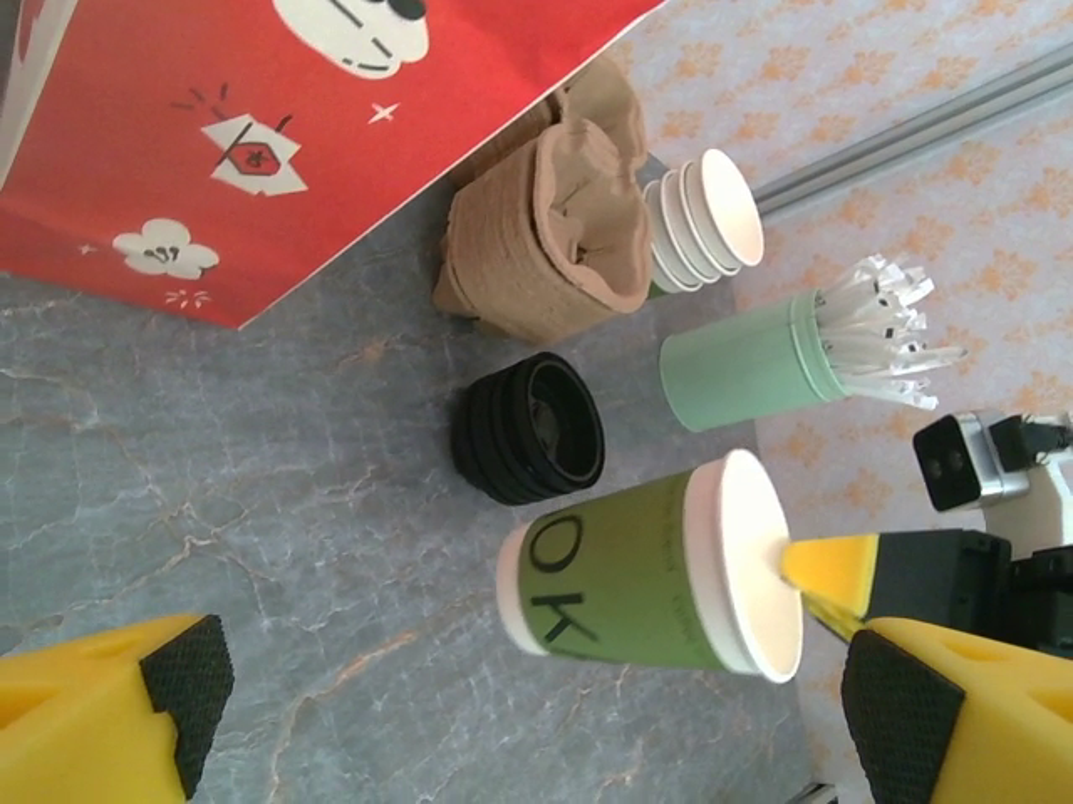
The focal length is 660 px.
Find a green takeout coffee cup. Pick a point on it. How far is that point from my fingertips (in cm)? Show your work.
Where the fingertips would meet: pixel (536, 647), depth: about 9.4 cm
Green takeout coffee cup: pixel (654, 573), depth: about 23.9 cm
Ahead = object depth - fingertip depth = 23.9 - 9.4 = 14.5 cm
Right of the fingertips: about 4.5 cm
Down from the fingertips: about 2.7 cm
Total distance = sqrt(ahead^2 + right^2 + down^2) = sqrt(14.5^2 + 4.5^2 + 2.7^2) = 15.4 cm
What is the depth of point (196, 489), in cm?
30.6
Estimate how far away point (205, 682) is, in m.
0.09
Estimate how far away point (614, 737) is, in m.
0.48
